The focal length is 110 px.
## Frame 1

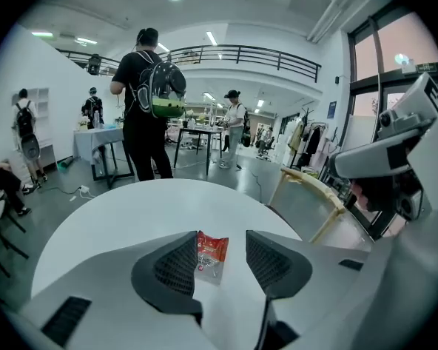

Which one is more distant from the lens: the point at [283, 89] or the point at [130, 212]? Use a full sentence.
Ranking the point at [283, 89] and the point at [130, 212] by depth, the farther comes out as the point at [283, 89].
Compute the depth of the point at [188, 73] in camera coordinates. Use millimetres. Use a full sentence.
In camera coordinates, the point at [188, 73] has a depth of 3211 mm.
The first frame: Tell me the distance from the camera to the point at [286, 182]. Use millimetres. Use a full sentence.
The camera is separated from the point at [286, 182] by 659 mm.
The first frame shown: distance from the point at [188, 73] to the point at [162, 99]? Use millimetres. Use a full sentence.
The point at [188, 73] and the point at [162, 99] are 4186 mm apart.
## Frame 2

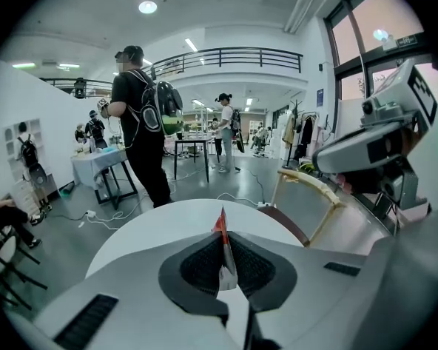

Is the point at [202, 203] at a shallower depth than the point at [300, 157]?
yes
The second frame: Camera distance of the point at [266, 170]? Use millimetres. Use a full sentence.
The camera is separated from the point at [266, 170] by 2939 mm.
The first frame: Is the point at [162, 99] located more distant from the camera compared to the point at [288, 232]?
yes
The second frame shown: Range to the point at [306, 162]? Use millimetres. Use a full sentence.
In camera coordinates, the point at [306, 162] has a depth of 2654 mm.
